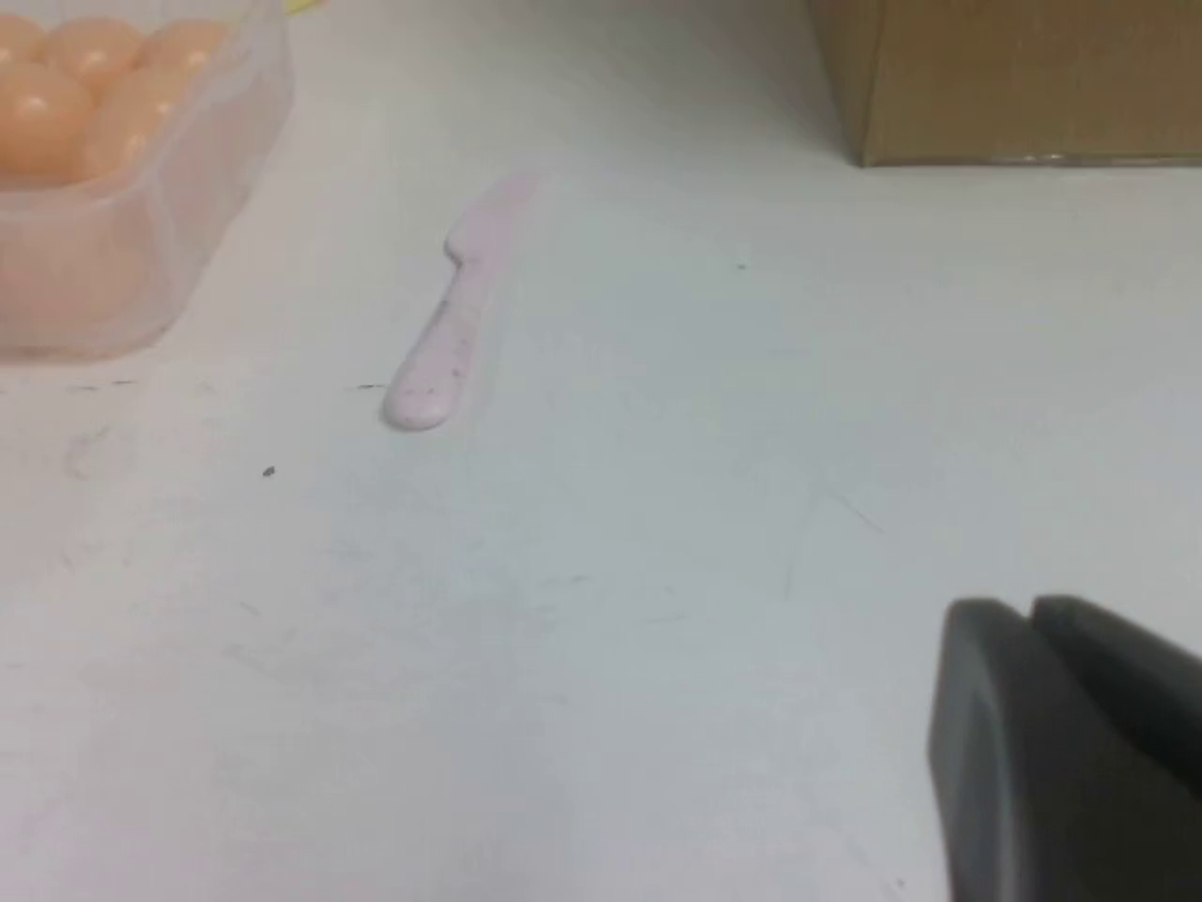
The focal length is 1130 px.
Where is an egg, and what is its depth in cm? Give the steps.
Position in the image: (47, 108)
Edge pixels: (46, 66), (46, 175)
Span in the image = 175 - 66 = 109 px
Real span ≈ 4.3 cm
Depth = focal length * real span / span in the image = 1130 * 4.3 / 109 = 44.6 cm
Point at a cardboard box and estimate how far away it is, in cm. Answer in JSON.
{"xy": [941, 79], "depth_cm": 44.5}
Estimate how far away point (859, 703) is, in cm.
26.9
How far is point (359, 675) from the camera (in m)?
0.279
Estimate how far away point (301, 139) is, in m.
0.505
